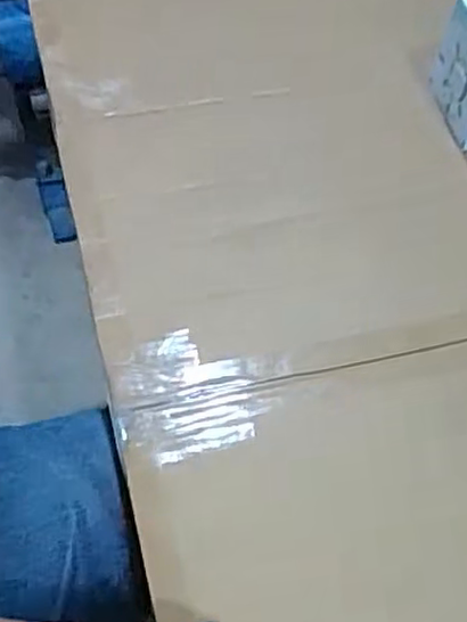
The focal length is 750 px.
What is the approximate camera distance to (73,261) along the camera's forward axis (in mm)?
1465

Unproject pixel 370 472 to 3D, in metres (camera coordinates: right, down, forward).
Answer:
(0.091, 0.106, 0.485)

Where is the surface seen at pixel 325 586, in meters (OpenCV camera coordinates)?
(0.059, 0.179, 0.473)

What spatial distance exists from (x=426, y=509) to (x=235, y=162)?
0.302 m

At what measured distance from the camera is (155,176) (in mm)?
604

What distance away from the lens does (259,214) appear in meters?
0.579

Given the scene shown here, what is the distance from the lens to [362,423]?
1.601ft

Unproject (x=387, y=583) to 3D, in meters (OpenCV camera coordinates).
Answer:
(0.100, 0.178, 0.473)

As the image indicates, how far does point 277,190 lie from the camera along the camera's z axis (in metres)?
0.588

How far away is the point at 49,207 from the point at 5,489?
1.151m

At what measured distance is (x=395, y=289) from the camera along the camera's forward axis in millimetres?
541

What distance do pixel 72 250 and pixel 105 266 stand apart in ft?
3.056

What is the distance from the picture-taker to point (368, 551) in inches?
18.81

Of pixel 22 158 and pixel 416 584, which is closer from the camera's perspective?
pixel 416 584

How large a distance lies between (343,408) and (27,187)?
1.215m

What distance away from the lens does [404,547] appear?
47.8 centimetres

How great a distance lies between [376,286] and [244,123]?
7.11 inches

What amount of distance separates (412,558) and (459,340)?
0.507ft

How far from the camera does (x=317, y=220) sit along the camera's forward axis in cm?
57.3

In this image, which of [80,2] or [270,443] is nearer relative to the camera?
[270,443]

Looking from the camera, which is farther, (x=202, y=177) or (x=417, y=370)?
(x=202, y=177)

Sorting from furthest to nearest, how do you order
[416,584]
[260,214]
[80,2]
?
1. [80,2]
2. [260,214]
3. [416,584]

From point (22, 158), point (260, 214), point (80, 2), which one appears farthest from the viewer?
point (22, 158)
